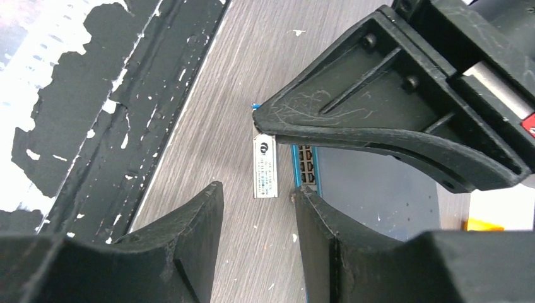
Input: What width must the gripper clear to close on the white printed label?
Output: 0.5 inches.
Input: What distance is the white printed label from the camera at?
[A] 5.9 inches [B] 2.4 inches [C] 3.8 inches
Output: [A] 5.9 inches
